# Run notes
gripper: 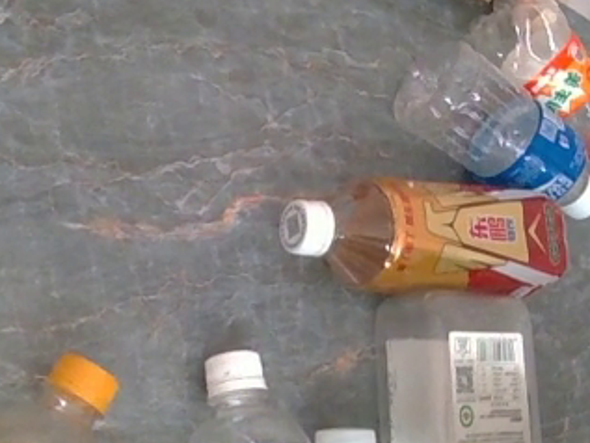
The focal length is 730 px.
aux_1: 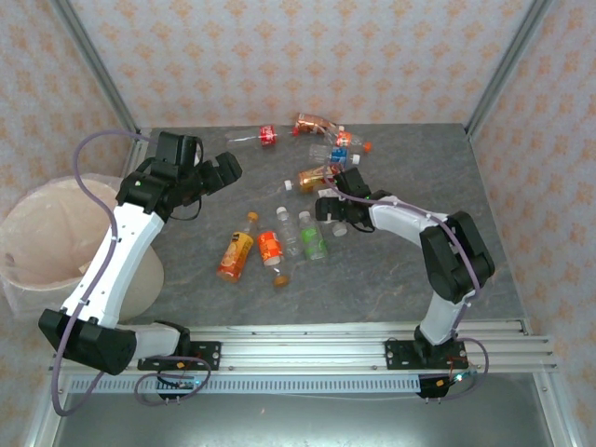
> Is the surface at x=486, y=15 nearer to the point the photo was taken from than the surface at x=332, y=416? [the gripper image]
No
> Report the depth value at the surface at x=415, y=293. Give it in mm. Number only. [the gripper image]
432
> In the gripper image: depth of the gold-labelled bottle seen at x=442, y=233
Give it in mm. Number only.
418
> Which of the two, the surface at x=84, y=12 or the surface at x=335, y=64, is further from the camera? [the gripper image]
surface at x=335, y=64
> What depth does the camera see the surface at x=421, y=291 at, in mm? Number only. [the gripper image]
431
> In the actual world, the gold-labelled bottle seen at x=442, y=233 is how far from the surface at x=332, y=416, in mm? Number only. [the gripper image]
123
